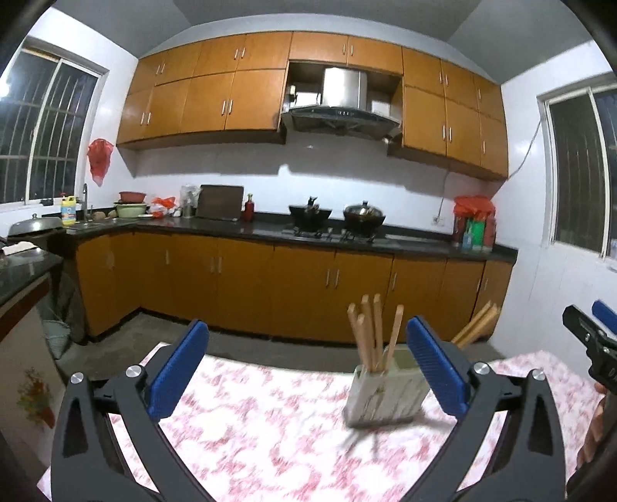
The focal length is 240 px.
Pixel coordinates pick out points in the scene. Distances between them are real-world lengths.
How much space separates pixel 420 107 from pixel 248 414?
203.5cm

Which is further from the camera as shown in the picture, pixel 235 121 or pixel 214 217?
pixel 214 217

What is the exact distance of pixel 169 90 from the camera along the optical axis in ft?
4.75

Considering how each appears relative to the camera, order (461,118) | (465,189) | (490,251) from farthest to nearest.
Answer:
(465,189) > (490,251) > (461,118)

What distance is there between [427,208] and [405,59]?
4.464 feet

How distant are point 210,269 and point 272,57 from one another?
1.69 m

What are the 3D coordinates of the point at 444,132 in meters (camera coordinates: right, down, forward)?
(1.070, -0.929, 1.475)

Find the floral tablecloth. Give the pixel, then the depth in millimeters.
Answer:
(270,444), 275 millimeters

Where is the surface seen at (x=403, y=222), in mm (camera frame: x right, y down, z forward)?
(845, -250, 1982)

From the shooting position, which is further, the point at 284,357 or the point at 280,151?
the point at 280,151

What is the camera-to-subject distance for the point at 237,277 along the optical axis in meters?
1.51

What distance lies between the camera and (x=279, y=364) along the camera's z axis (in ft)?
4.55

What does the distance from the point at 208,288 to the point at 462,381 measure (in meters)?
1.67

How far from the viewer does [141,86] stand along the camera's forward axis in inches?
55.99

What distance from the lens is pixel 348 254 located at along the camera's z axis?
1.47m

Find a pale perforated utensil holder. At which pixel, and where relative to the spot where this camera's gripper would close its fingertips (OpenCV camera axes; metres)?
[387, 390], offset (0.120, 0.173, 0.166)

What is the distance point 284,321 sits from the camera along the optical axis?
1569 millimetres

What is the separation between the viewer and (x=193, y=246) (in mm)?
1484

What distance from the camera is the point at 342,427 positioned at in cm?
32.4
